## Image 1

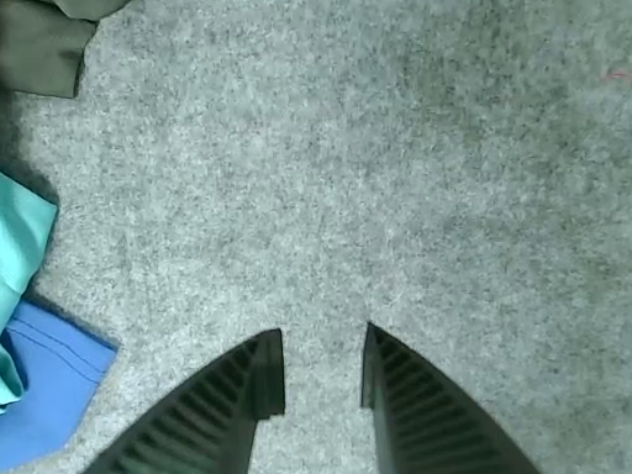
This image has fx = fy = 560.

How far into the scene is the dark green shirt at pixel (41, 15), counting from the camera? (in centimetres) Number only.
20.1

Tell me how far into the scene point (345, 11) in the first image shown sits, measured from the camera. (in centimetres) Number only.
21.0

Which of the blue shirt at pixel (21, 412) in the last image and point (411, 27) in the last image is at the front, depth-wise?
point (411, 27) in the last image

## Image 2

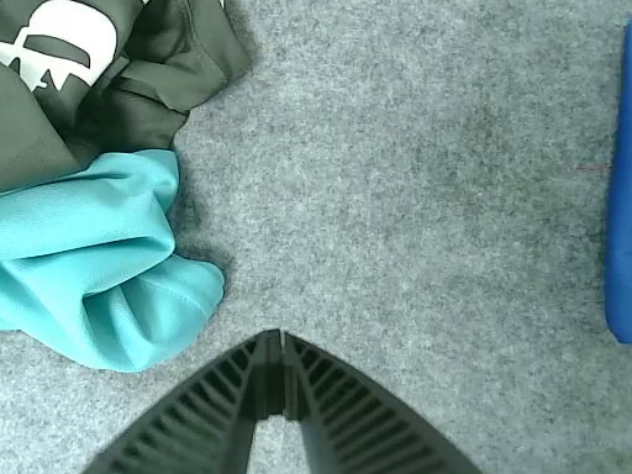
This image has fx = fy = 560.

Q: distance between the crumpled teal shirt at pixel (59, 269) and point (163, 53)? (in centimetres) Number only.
11.4

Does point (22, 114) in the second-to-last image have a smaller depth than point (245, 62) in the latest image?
Yes

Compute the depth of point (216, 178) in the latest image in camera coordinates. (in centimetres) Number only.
28.1

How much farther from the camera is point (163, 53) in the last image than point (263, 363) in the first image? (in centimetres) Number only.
15.4

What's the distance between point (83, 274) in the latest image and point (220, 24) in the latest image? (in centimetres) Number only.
13.2

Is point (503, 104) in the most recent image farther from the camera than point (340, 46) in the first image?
Yes

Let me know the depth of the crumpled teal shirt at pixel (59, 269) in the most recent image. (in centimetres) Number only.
23.7

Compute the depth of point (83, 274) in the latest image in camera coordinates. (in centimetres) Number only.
23.4

